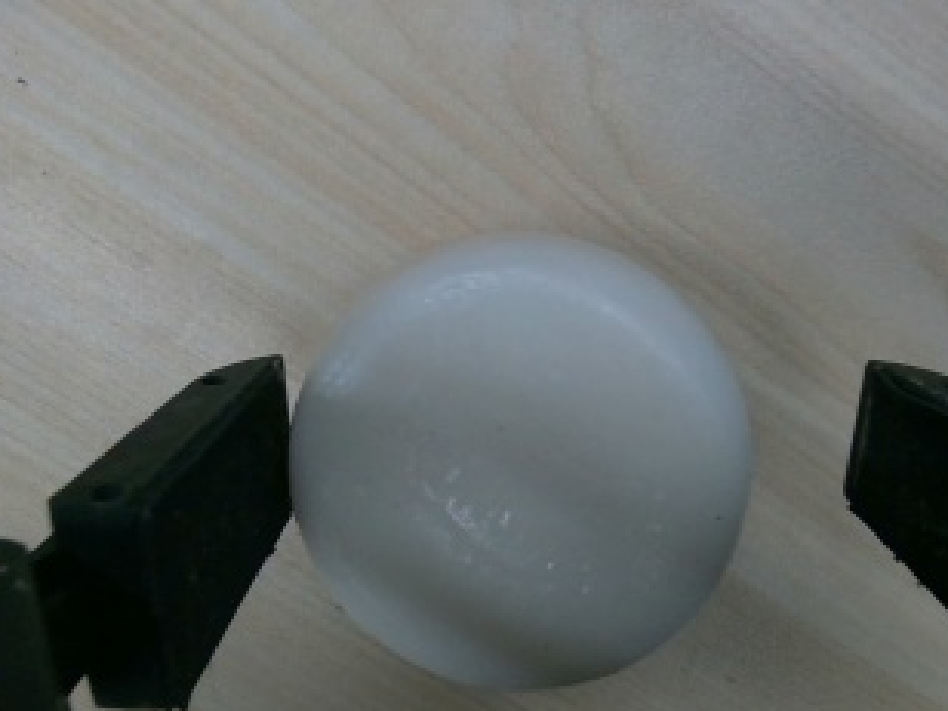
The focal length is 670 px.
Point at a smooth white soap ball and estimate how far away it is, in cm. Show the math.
Location: (521, 463)
Opposite edges: (293, 461), (749, 461)
Apparent span = 749 - 293 = 456 px
Physical span: about 6.0 cm
Depth = focal length * physical span / apparent span = 670 * 6.0 / 456 = 8.8 cm
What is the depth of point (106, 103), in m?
0.119
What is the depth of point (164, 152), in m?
0.120
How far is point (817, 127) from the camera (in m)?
0.119
